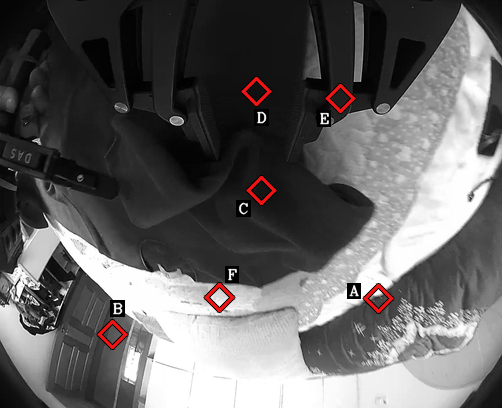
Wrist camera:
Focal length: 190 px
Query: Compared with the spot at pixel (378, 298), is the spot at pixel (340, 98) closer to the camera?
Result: Yes.
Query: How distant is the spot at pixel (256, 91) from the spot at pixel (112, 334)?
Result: 357 centimetres.
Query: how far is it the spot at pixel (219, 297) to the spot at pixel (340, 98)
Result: 39 centimetres.
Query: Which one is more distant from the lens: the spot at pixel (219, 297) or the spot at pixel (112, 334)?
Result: The spot at pixel (112, 334).
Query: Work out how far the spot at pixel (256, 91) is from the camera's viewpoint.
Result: 13 centimetres.
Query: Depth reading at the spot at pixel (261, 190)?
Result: 14 centimetres.
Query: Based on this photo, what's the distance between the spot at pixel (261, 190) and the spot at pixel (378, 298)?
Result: 39 centimetres.
